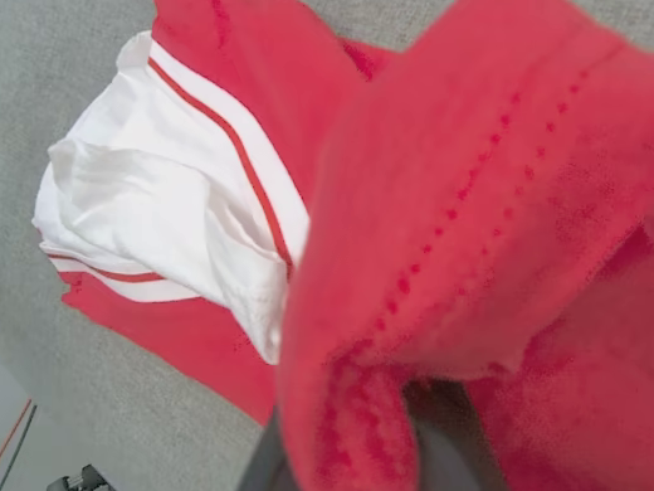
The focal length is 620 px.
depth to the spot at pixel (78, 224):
244 mm
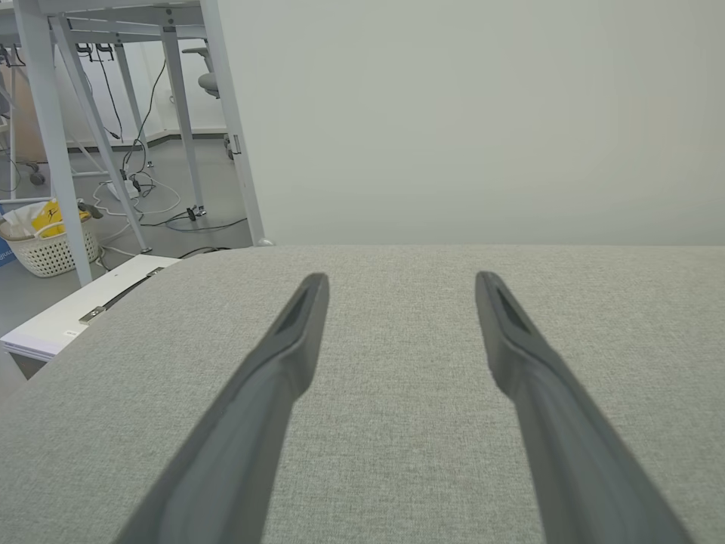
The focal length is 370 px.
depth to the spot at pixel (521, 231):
675 mm
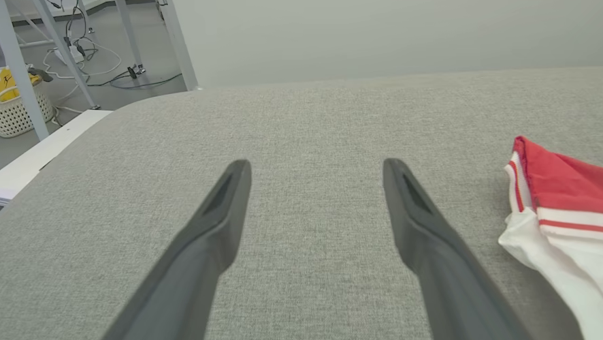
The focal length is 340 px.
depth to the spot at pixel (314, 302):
201 mm
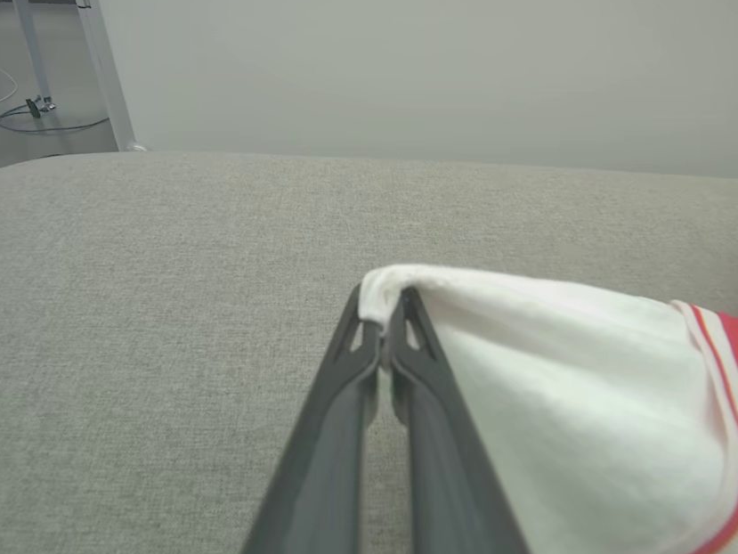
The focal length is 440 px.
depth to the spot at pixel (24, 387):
190 mm
